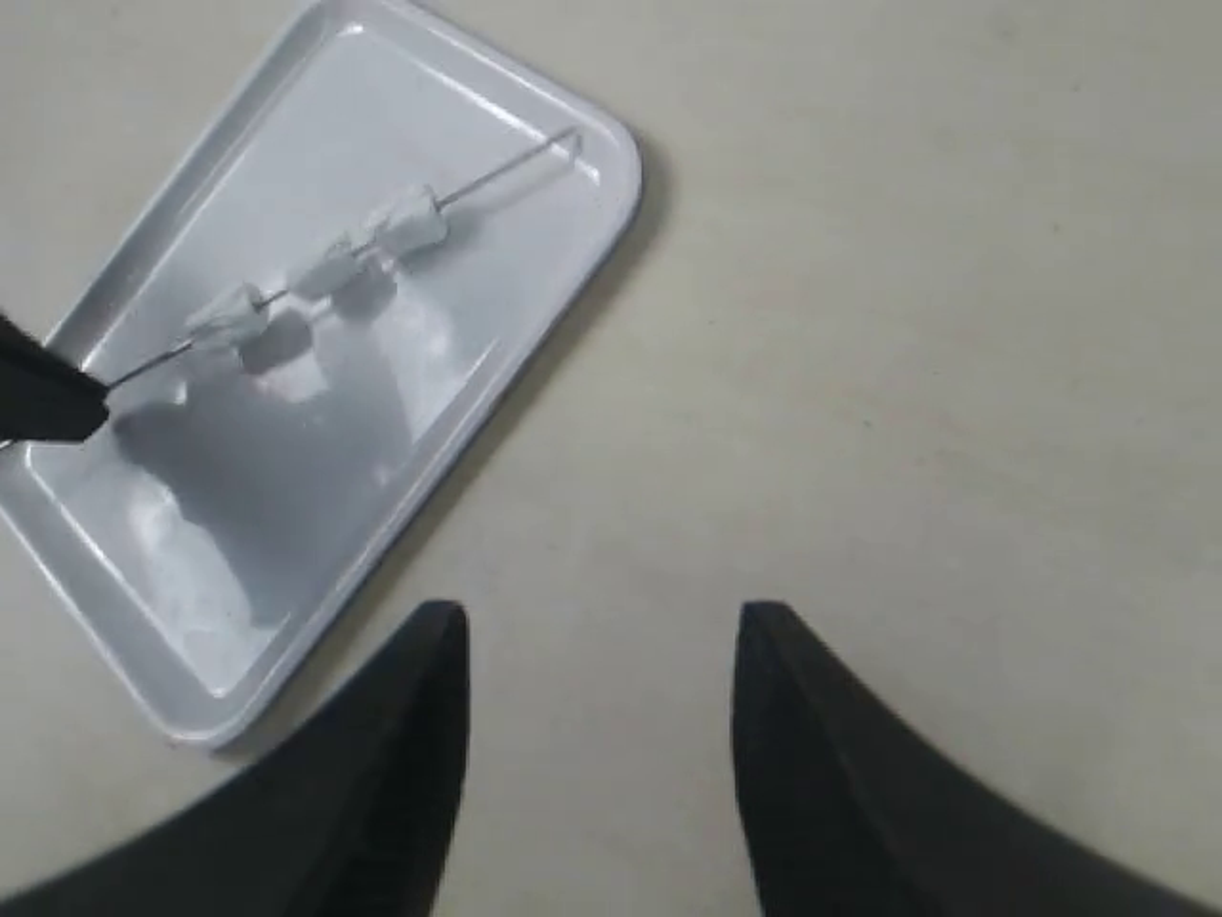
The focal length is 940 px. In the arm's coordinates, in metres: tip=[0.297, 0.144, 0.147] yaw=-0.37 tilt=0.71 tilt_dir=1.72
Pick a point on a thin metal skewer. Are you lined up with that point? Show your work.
Thin metal skewer: at (558, 138)
Spot straight below the gripper: (824, 666)
Gap right in the picture ≈ -0.091 m
Gap up in the picture ≈ 0.191 m
Picture right, in the arm's axes = (cos(yaw), sin(yaw)) = (cos(-0.37), sin(-0.37)) = (0.932, -0.362)
Picture up, in the arm's axes = (-sin(yaw), cos(yaw)) = (0.362, 0.932)
Move = gap right × picture right + gap up × picture up = -0.091 × (0.932, -0.362) + 0.191 × (0.362, 0.932) = (-0.016, 0.211) m
Goal = tip + move = (0.297, 0.144) + (-0.016, 0.211) = (0.281, 0.355) m
Length of the move = √((-0.016)² + 0.211²) = 0.212 m
Lined up (within 0.02 m)? 0.212 ≥ 0.02, so no
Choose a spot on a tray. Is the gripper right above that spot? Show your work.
Tray: at (214, 526)
Spot straight below the gripper: (824, 666)
Gap right in the picture ≈ -0.228 m
Gap up in the picture ≈ 0.049 m
Picture right, in the arm's axes = (cos(yaw), sin(yaw)) = (cos(-0.37), sin(-0.37)) = (0.932, -0.362)
Picture up, in the arm's axes = (-sin(yaw), cos(yaw)) = (0.362, 0.932)
Move = gap right × picture right + gap up × picture up = -0.228 × (0.932, -0.362) + 0.049 × (0.362, 0.932) = (-0.195, 0.128) m
Goal = tip + move = (0.297, 0.144) + (-0.195, 0.128) = (0.102, 0.272) m
Length of the move = √((-0.195)² + 0.128²) = 0.233 m
Lined up (within 0.02 m)? 0.233 ≥ 0.02, so no
